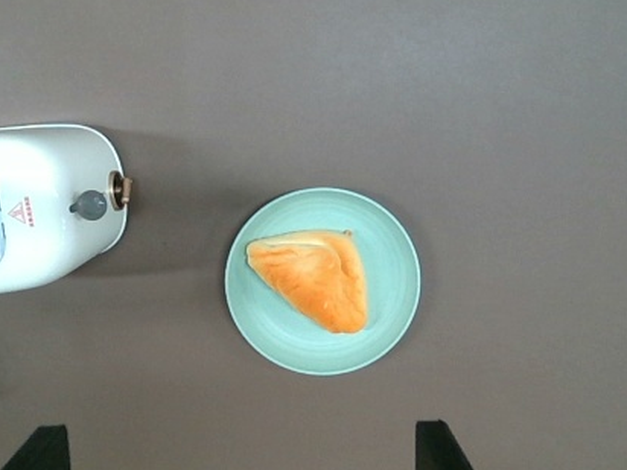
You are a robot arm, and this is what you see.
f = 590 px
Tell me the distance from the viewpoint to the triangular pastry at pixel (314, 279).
~22.8 inches
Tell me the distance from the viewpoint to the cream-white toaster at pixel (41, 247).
~17.8 inches
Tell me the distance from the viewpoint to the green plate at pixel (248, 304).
~24.5 inches
